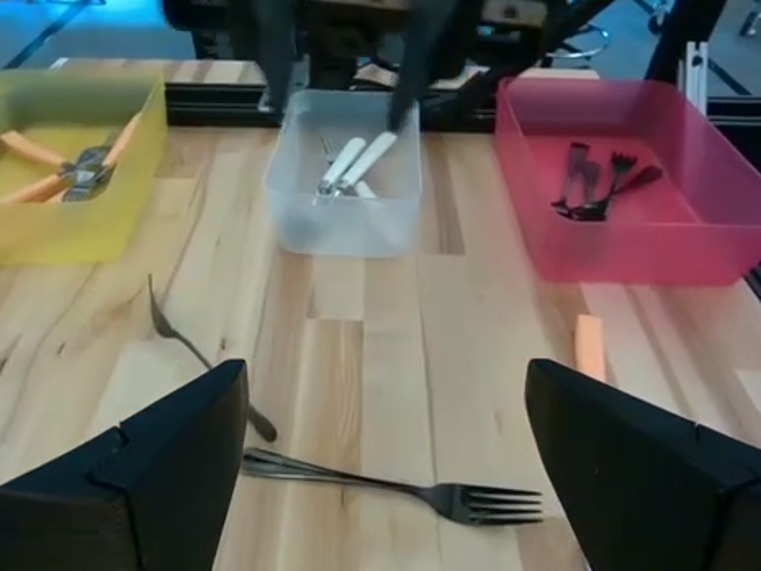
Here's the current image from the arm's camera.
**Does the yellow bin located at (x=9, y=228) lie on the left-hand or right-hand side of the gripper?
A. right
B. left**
B.

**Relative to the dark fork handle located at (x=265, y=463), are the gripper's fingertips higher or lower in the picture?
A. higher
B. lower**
A.

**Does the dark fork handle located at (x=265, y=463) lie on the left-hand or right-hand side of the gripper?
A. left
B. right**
A.

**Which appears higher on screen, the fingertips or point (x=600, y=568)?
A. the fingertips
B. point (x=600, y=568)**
A.

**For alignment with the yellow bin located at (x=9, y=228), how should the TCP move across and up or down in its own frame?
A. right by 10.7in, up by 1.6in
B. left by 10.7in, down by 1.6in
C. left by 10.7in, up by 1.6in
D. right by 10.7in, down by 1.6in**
B.

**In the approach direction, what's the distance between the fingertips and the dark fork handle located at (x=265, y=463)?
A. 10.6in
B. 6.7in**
B.

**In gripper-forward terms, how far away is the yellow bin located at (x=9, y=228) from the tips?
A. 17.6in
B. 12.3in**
B.

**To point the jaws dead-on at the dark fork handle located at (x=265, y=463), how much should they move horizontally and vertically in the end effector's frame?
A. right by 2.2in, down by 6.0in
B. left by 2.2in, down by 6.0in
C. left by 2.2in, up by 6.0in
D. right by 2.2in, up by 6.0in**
B.

